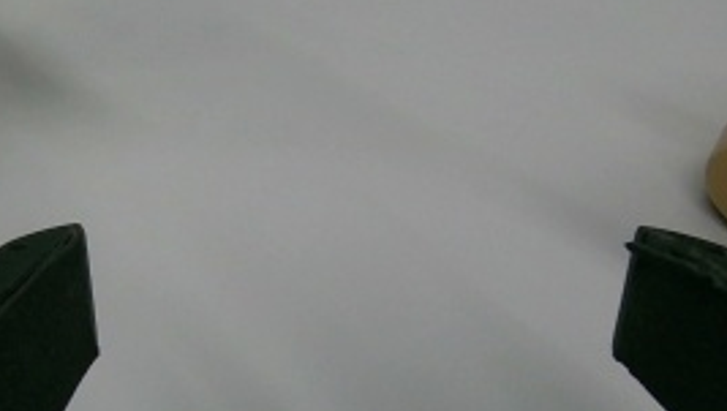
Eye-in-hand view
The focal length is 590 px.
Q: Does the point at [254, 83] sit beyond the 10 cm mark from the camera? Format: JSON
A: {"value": true}
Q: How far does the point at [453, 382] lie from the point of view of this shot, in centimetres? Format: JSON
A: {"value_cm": 16.4}
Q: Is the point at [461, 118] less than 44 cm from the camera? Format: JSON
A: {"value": true}
